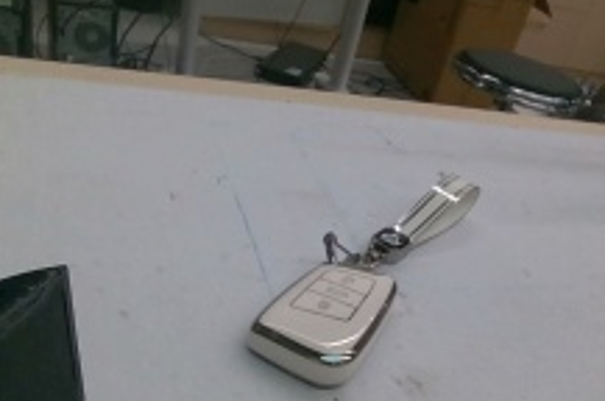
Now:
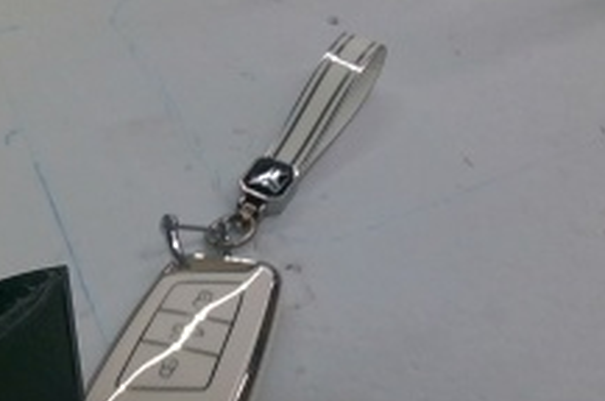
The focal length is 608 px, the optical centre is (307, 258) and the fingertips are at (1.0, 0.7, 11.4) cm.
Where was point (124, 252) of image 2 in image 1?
[288, 255]
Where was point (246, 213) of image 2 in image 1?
[375, 253]
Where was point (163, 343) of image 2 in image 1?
[321, 293]
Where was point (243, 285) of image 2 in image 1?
[375, 279]
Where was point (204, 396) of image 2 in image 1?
[345, 324]
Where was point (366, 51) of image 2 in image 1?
[464, 188]
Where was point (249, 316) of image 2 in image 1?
[378, 294]
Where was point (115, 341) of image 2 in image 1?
[288, 288]
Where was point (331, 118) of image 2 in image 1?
[436, 220]
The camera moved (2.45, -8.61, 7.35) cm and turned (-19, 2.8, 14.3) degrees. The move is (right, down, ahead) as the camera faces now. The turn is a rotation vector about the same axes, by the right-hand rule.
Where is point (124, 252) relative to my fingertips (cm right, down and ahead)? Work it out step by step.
Match in image 1: (288, 255)
Lens distortion: small
With the camera's turn undone = (288, 255) rotated by (19, -2.8, -14.3) degrees = (230, 56)
Parallax in y = 56 − 252 = -196 px
Pixels from centre = 56 − 258 = -202 px
Depth = (focal length × move down − pixels from centre × move ahead) ÷ parallax = (608 × (-8.61) − (-202) × 7.35) ÷ (-196) = (-5234.88 − (-1484.7)) ÷ (-196) = -3750.18 ÷ (-196) = 19.1 cm
Right of the camera = (x − centre x) × depth ÷ focal length = (124 − 307) × 19.1 ÷ 608 = -5.7 cm
Down from the camera = (y − centre y) × depth ÷ focal length = (252 − 258) × 19.1 ÷ 608 = -0.2 cm
From the fingertips = (right, down, depth) − fingertips = (-5.7, -0.2, 19.1) − (1.0, 0.7, 11.4) = (-6.7, -0.9, 7.7) cm
Between the fingers? no
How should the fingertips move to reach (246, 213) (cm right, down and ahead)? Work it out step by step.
Match in image 1: (375, 253)
Lens distortion: small
With the camera's turn undone = (375, 253) rotated by (19, -2.8, -14.3) degrees = (319, 31)
Parallax in y = 31 − 213 = -182 px
Pixels from centre = 31 − 258 = -227 px
Depth = (focal length × move down − pixels from centre × move ahead) ÷ parallax = (608 × (-8.61) − (-227) × 7.35) ÷ (-182) = (-5234.88 − (-1668.45)) ÷ (-182) = -3566.43 ÷ (-182) = 19.6 cm
Right of the camera = (x − centre x) × depth ÷ focal length = (246 − 307) × 19.6 ÷ 608 = -2.0 cm
Down from the camera = (y − centre y) × depth ÷ focal length = (213 − 258) × 19.6 ÷ 608 = -1.5 cm
From the fingertips = (right, down, depth) − fingertips = (-2.0, -1.5, 19.6) − (1.0, 0.7, 11.4) = (-3.0, -2.2, 8.2) cm
Between the fingers? no
